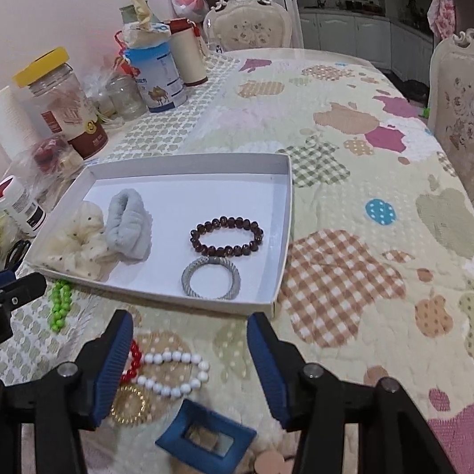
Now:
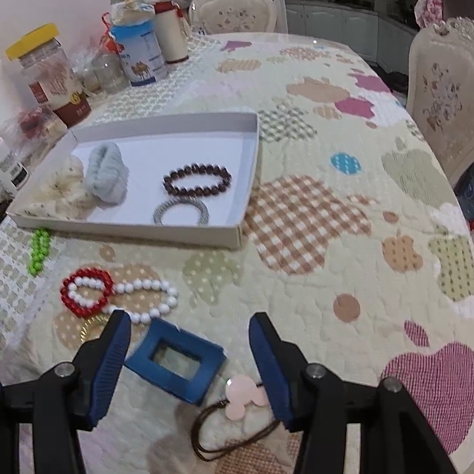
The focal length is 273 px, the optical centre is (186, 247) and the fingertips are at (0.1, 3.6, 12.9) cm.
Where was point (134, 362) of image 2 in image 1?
[167, 439]
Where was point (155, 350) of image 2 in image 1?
[188, 428]
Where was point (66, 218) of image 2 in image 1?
[88, 275]
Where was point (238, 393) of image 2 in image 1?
[266, 467]
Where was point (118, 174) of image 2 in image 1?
[141, 228]
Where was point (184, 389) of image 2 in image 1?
[217, 467]
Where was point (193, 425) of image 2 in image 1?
out of view
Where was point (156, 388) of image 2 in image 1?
[190, 467]
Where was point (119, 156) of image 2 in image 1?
[141, 206]
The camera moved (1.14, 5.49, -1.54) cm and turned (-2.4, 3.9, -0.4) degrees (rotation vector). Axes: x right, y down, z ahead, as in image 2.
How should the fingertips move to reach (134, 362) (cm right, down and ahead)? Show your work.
Same point in image 1: (167, 439)
Lens distortion: too large to triangulate
Depth by eye ≈ 19.0 cm
Right of the camera ≈ -4.0 cm
Down from the camera ≈ 8.7 cm
From the fingertips = (right, down, depth) − fingertips = (-4.0, 8.7, 19.0) − (0.1, 3.6, 12.9) = (-4.1, 5.1, 6.1) cm
Would the fingertips close on that exact spot? no
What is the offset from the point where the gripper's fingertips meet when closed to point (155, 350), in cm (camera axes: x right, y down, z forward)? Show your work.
Same point in image 1: (188, 428)
Lens distortion: too large to triangulate
Depth by eye ≈ 20.1 cm
Right of the camera ≈ -2.4 cm
Down from the camera ≈ 8.0 cm
From the fingertips = (right, down, depth) − fingertips = (-2.4, 8.0, 20.1) − (0.1, 3.6, 12.9) = (-2.5, 4.4, 7.2) cm
Would the fingertips close on that exact spot? no
